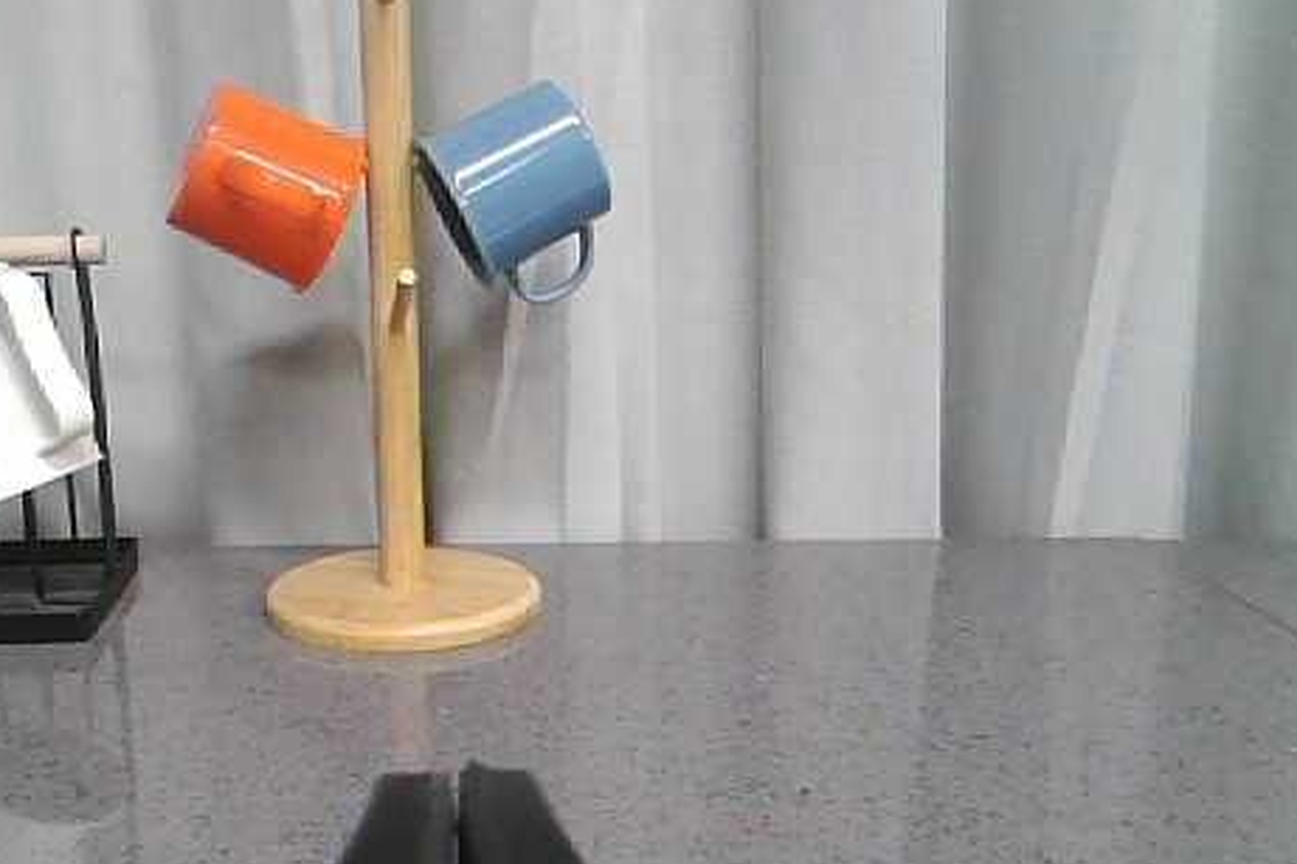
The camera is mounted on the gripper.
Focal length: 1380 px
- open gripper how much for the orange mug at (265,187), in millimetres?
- Looks like 74 millimetres.
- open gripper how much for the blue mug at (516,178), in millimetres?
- Looks like 75 millimetres.
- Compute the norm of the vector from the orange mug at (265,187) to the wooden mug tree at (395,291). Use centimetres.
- About 7.4 centimetres.
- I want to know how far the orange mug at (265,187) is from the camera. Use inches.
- The depth is 24.4 inches.
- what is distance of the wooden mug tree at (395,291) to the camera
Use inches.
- Looks like 24.4 inches.
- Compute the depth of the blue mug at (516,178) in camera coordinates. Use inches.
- Roughly 24.3 inches from the viewpoint.
